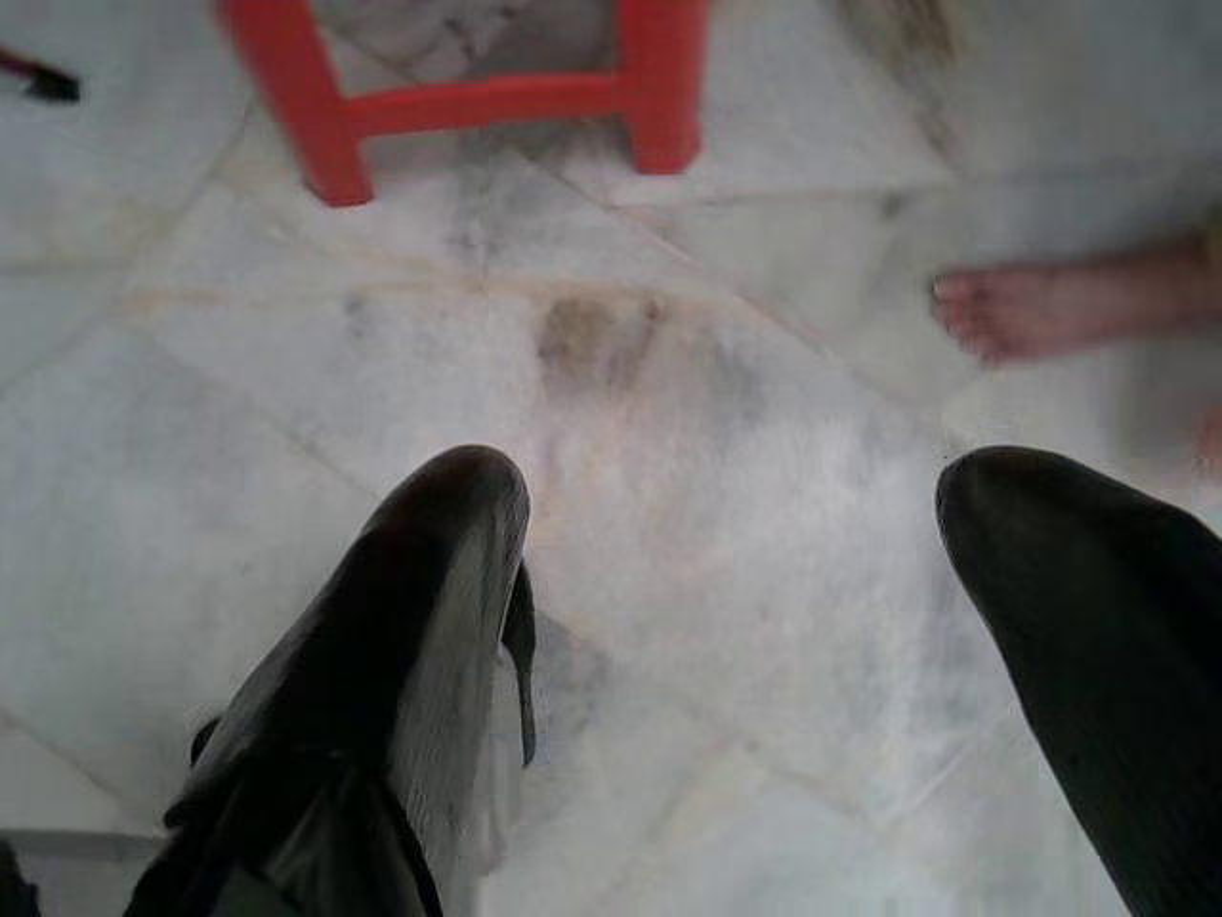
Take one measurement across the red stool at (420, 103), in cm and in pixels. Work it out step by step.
True size: about 30.4 cm
Edge pixels: (268, 103), (699, 103)
Apparent size = 699 - 268 = 431 px
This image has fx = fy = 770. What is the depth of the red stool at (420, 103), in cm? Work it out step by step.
Depth = focal length * true size / apparent size = 770 * 30.4 / 431 = 54.3 cm
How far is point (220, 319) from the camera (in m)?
0.647
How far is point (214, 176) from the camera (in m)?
0.654
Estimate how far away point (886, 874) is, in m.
0.630
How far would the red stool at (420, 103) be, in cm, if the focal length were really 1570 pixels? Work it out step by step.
Depth = focal length * true size / apparent size = 1570 * 30.4 / 431 = 110.7 cm
